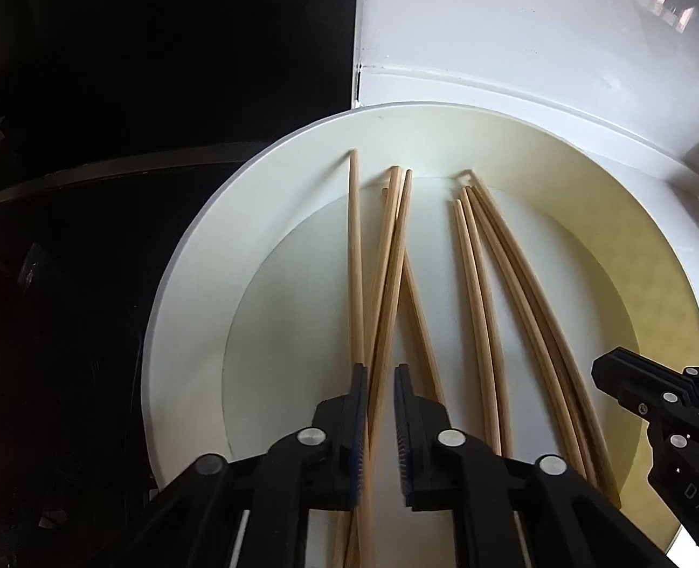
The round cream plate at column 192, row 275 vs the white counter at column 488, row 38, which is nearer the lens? The round cream plate.
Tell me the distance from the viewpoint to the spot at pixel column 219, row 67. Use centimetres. About 18.3 cm.
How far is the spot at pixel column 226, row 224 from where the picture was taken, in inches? About 5.7 in.
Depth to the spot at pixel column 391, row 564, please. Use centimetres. About 11.5 cm.
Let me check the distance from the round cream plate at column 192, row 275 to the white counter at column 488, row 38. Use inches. About 11.6 in.
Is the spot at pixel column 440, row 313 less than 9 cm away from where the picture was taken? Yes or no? No.
